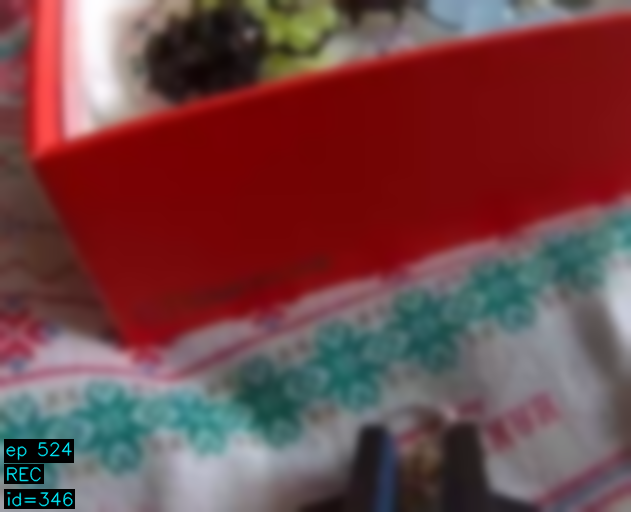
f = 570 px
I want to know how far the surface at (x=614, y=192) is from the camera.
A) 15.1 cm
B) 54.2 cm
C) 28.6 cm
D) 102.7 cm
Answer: A
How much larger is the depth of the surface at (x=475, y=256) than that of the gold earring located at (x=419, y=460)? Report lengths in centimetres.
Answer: 2.1 cm
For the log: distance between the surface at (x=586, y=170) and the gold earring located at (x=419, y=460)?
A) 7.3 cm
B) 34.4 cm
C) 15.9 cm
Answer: A
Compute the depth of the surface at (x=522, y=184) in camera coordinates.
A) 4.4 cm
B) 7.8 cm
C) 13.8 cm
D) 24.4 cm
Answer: C
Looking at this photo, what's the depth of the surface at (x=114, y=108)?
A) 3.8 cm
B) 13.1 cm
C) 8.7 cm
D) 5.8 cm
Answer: B
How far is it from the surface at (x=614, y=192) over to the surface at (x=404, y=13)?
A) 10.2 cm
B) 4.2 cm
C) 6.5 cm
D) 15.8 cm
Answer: C
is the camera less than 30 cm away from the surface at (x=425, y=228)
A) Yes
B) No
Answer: A
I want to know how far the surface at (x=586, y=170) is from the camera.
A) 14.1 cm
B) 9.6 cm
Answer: A
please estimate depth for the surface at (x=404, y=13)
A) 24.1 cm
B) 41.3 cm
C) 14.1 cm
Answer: C
